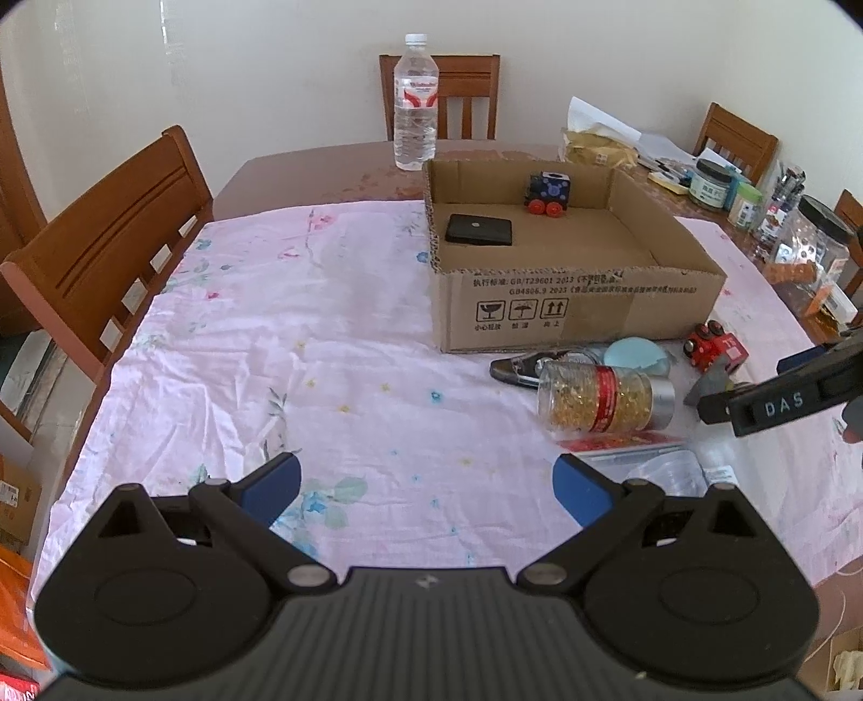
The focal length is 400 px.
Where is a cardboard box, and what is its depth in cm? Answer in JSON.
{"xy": [580, 256], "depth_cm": 37.6}
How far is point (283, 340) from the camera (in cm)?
31.2
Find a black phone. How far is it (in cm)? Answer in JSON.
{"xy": [472, 229], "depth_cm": 38.7}
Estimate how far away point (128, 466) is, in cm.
23.0
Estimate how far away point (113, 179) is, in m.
0.376
